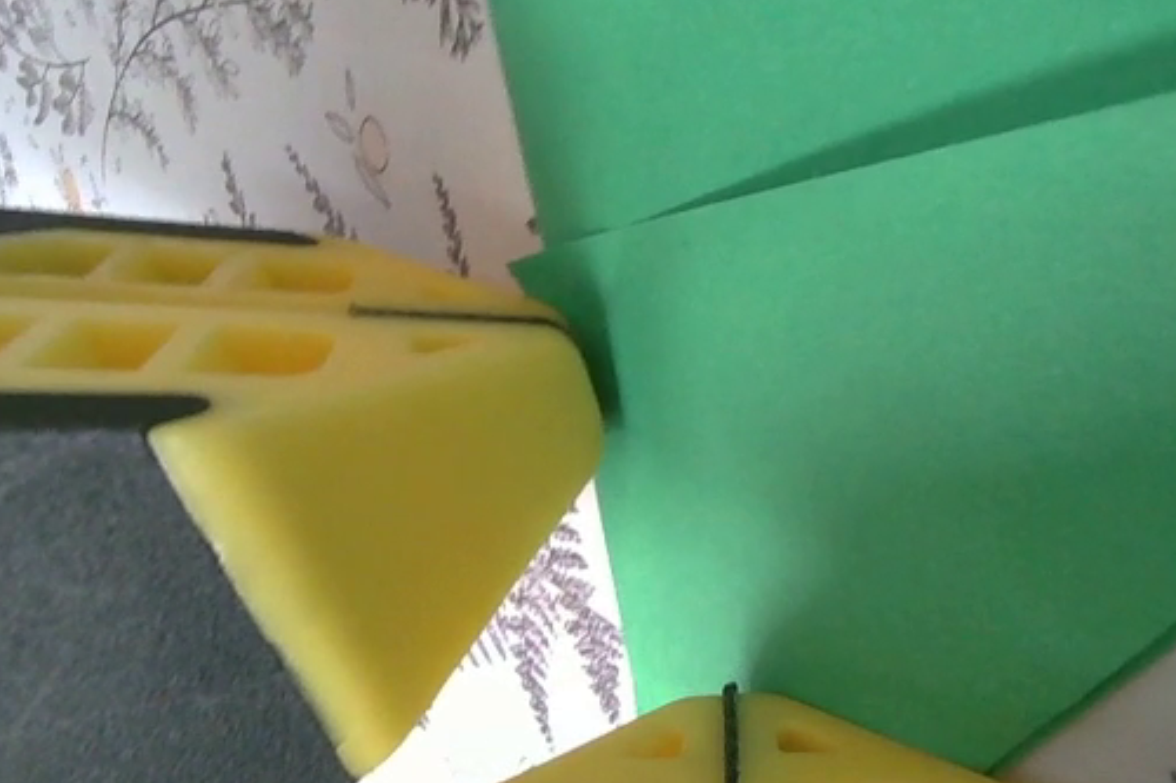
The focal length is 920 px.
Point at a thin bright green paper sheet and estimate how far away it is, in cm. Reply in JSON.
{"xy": [981, 407], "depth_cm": 6.6}
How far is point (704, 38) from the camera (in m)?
0.077
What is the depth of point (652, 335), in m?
0.089
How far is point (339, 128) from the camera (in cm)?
12.7
